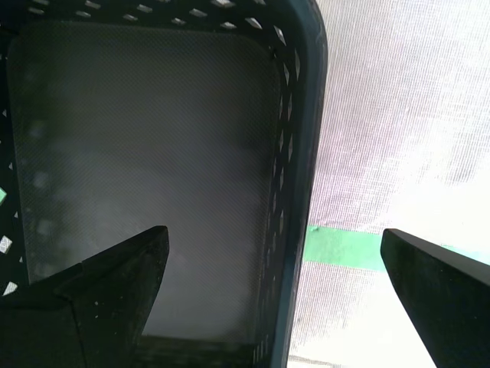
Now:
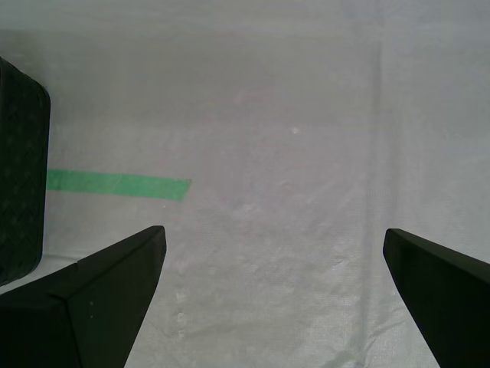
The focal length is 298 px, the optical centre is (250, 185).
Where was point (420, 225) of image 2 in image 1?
out of view
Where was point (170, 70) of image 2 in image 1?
out of view
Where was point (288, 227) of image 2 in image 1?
out of view
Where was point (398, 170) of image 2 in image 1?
out of view
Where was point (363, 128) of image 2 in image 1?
out of view
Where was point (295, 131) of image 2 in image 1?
out of view
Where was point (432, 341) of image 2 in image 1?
on the gripper
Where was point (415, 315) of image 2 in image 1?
on the gripper
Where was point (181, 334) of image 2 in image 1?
out of view
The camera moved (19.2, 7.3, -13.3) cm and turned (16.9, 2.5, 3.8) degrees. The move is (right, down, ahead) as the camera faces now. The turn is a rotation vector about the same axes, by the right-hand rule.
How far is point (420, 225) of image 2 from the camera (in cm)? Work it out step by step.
Same point in image 1: out of view, so can't triangulate
Depth by eye ~ 26.7 cm
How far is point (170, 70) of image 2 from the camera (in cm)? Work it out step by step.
Same point in image 1: out of view, so can't triangulate
Depth by eye ~ 27.1 cm
